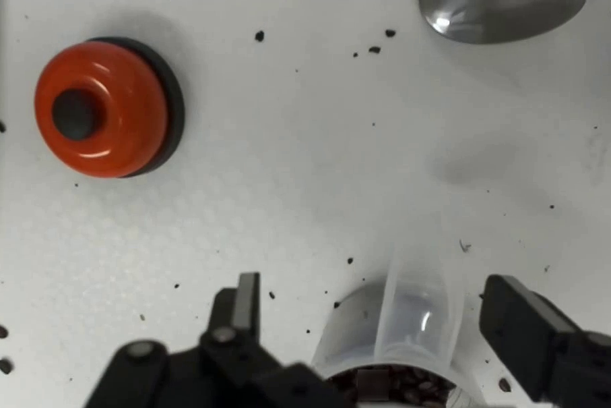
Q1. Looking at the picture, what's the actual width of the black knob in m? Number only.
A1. 0.022

